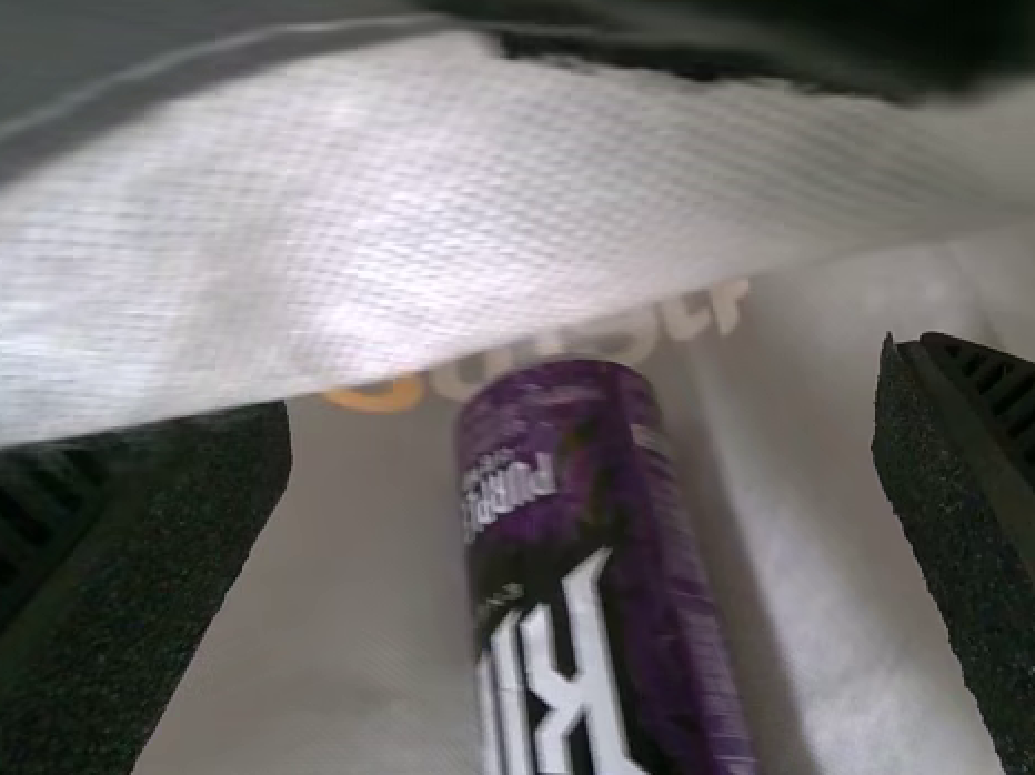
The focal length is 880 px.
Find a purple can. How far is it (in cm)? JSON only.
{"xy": [609, 709], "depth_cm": 16.5}
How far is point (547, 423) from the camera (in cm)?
20.7
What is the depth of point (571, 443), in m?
0.203
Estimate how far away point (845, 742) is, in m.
0.180
